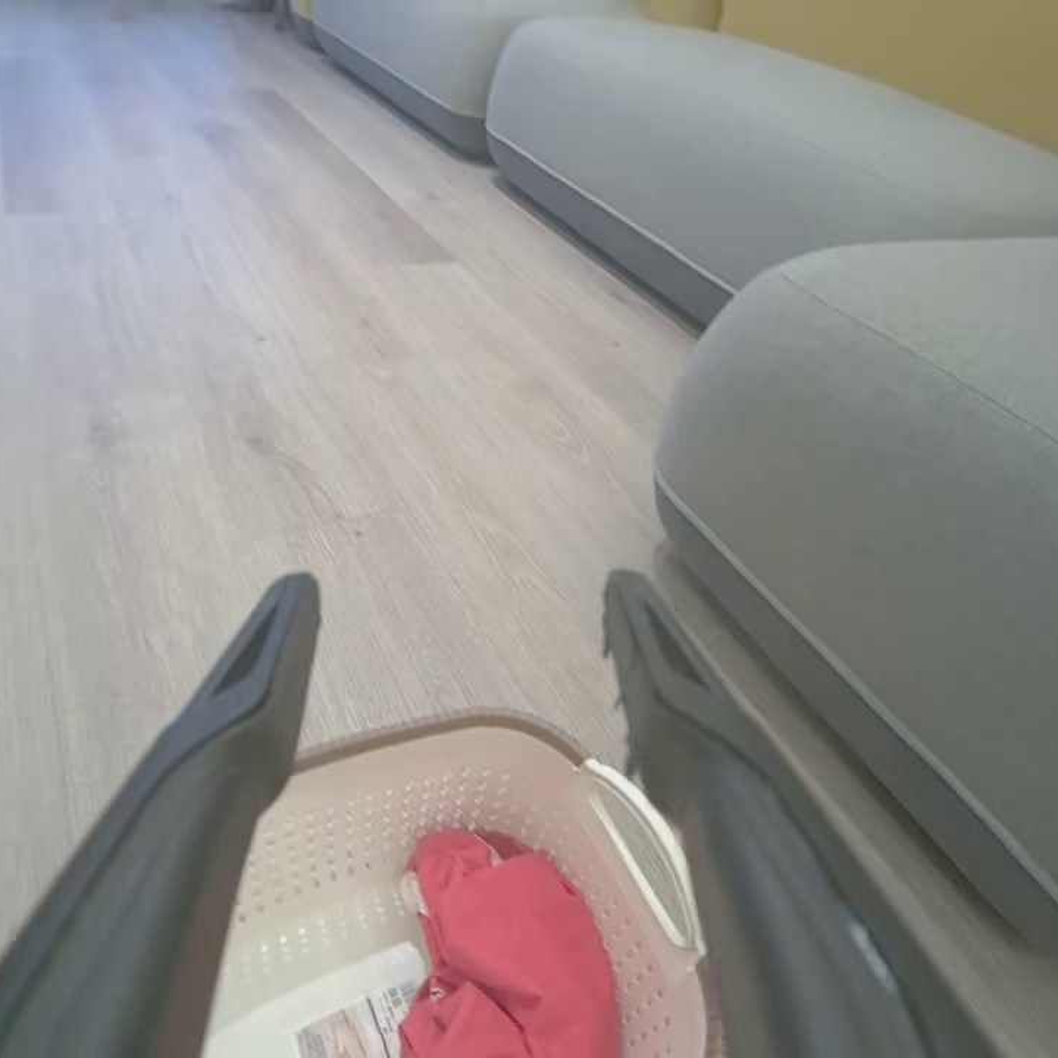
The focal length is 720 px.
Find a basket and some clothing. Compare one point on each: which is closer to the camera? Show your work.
Basket: pixel (482, 776), depth ≈ 47.3 cm
Clothing: pixel (516, 1001), depth ≈ 38.5 cm
Compare the depths: 38.5 < 47.3
Answer: clothing
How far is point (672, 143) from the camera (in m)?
1.187
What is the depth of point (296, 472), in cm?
83.0
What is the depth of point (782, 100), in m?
1.078
